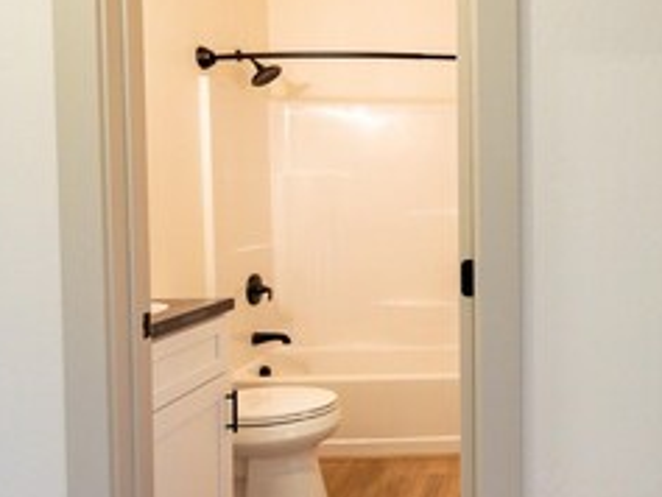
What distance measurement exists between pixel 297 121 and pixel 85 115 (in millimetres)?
2173

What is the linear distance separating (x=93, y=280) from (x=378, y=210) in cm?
216

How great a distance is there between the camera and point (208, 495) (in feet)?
7.36

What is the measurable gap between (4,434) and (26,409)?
7 cm

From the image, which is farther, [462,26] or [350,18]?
[350,18]

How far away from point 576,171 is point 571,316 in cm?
30

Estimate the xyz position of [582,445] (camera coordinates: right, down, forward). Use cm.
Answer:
(52, 41, 132)

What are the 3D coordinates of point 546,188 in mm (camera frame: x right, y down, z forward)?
(442, -123, 1304)

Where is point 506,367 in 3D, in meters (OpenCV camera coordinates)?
(0.36, 0.24, 1.33)

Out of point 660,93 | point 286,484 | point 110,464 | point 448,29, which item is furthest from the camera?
point 448,29

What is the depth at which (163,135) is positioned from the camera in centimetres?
273

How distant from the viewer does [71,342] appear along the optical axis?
1.56 m

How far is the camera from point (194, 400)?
213 centimetres

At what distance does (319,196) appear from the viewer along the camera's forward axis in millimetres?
3634

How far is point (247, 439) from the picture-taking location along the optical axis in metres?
2.49

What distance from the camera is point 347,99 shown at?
3.57 metres

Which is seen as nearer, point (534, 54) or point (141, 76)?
point (534, 54)

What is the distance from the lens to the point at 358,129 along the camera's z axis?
357cm

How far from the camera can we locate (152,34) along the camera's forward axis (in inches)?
102

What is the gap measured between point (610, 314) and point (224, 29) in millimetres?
2388

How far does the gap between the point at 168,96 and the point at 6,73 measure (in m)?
1.18

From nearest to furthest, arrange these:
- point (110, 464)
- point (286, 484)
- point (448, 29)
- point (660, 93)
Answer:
point (660, 93) → point (110, 464) → point (286, 484) → point (448, 29)
